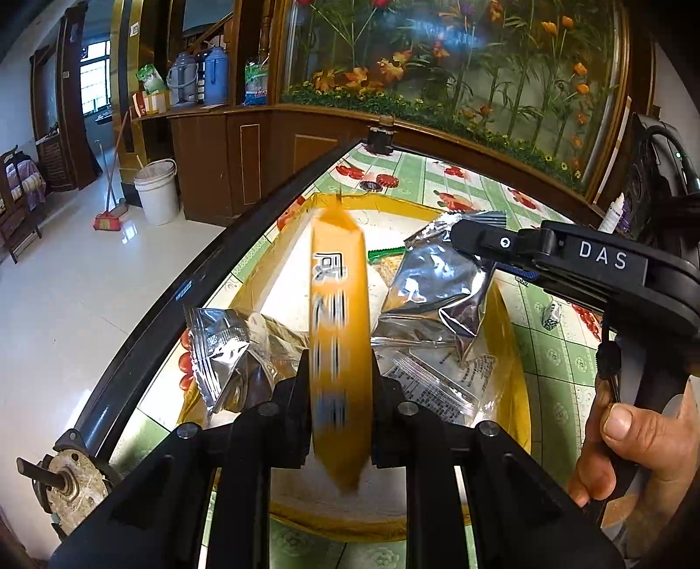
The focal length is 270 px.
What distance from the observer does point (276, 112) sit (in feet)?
3.789

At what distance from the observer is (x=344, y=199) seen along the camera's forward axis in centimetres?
30.0

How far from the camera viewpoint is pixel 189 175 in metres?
1.357

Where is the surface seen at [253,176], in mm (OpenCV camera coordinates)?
(-467, -625, 1384)

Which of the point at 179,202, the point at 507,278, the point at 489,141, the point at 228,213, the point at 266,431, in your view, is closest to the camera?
the point at 266,431

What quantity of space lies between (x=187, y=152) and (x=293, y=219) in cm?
147.0

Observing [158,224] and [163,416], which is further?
[158,224]

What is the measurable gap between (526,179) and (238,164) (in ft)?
5.001

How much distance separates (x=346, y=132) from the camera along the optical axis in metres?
1.161

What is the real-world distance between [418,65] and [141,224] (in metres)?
1.974

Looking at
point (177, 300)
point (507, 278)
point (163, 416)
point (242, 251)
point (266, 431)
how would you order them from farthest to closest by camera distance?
point (507, 278)
point (242, 251)
point (177, 300)
point (163, 416)
point (266, 431)

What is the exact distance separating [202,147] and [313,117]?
633mm

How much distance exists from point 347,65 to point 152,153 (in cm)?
144.8

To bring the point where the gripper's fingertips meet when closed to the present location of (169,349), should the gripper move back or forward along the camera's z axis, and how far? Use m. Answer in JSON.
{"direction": "forward", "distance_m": 0.036}

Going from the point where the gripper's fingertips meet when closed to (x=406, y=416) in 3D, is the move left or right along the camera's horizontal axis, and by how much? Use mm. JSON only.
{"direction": "right", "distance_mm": 22}

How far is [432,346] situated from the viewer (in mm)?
151

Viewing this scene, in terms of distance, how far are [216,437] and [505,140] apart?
4.963ft

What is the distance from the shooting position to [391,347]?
0.157 meters

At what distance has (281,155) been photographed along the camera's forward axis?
52.20 inches

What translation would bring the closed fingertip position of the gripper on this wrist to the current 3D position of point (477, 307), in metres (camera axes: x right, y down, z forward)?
(0.078, -0.024, 0.003)

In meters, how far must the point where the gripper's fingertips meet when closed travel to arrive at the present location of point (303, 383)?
0.038

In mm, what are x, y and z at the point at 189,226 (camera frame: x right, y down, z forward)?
(-965, -398, 1555)

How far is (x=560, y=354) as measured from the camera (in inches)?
8.25

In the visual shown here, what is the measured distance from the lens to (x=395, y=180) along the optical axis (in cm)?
43.5

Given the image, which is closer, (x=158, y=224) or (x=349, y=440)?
(x=349, y=440)

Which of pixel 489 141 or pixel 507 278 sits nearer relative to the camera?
pixel 507 278

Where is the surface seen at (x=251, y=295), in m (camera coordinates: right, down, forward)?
(-0.062, 0.006, 0.190)
